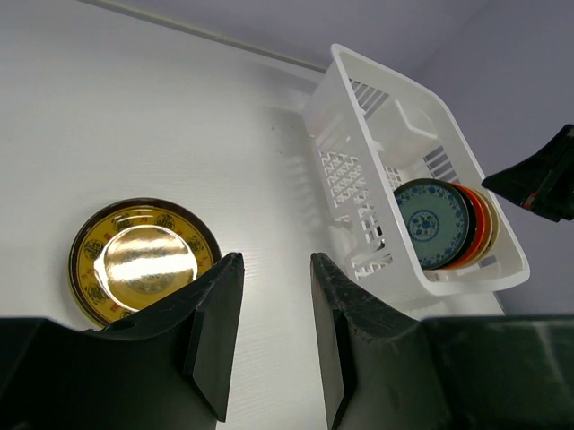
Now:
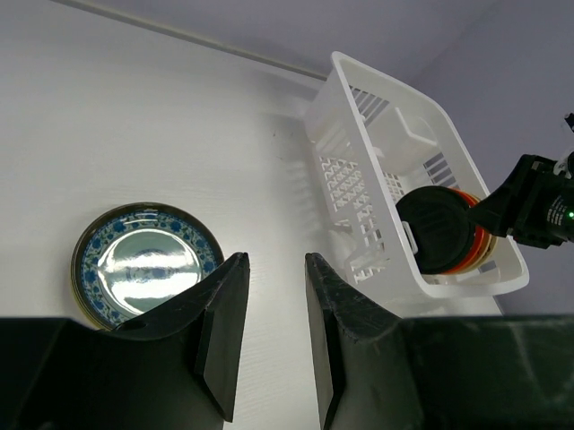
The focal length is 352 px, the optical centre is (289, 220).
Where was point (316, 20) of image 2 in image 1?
[314, 11]
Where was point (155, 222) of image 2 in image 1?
[151, 218]
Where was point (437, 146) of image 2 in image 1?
[437, 139]
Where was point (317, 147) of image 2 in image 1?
[317, 141]
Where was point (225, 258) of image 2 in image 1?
[222, 256]
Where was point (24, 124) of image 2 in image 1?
[16, 118]
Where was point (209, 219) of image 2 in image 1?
[207, 215]
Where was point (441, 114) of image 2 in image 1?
[442, 107]
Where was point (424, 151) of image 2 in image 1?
[424, 145]
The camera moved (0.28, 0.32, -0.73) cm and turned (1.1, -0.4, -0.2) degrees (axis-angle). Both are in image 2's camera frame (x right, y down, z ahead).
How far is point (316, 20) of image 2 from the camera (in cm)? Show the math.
Same point in image 1: (314, 11)
Lens distortion: small
Without the rotation = (314, 11) rotated by (-1.1, 0.4, 0.2) degrees = (317, 20)
Shift in x = 317 − 316 = 1 px, too small to triangulate
Depth ≈ 69.2 cm
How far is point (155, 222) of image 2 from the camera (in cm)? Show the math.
Same point in image 1: (151, 218)
Lens distortion: small
Without the rotation = (151, 218) rotated by (-1.1, 0.4, 0.2) degrees = (154, 224)
Shift in y = 224 − 222 = 2 px, too small to triangulate
Depth ≈ 38.7 cm
